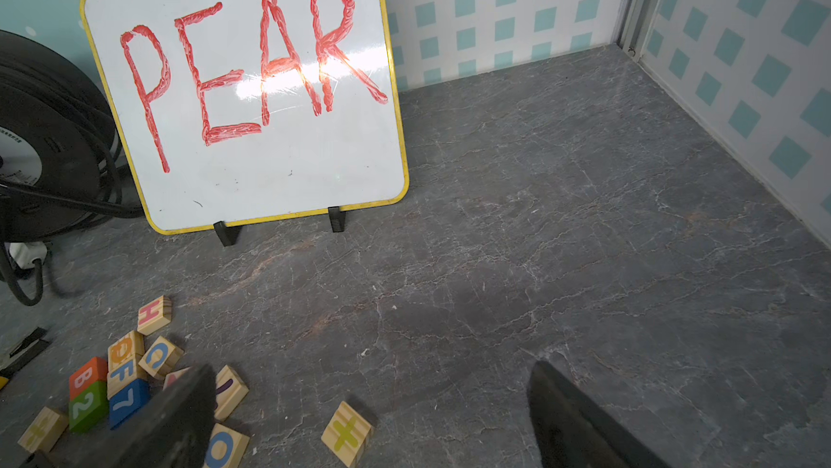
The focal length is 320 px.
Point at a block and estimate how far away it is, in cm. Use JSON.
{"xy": [349, 430], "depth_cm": 24.6}
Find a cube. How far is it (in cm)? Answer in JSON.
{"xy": [133, 397], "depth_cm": 30.9}
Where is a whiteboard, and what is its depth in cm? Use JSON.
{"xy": [298, 159], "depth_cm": 38.2}
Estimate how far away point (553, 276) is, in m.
0.296
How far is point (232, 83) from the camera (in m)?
0.371
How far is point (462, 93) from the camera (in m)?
0.508
